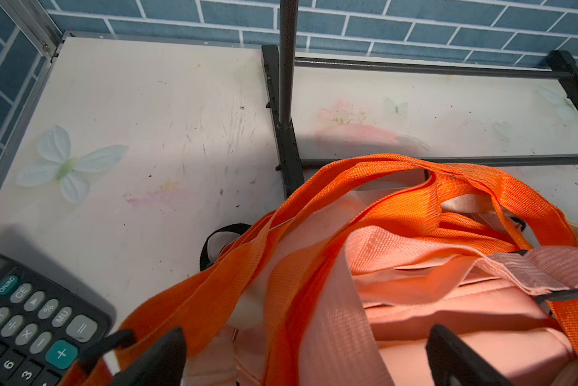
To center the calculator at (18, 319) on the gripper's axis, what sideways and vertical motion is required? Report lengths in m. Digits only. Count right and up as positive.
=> -0.258, -0.109
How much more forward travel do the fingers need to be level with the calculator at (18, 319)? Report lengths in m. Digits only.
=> 0.086
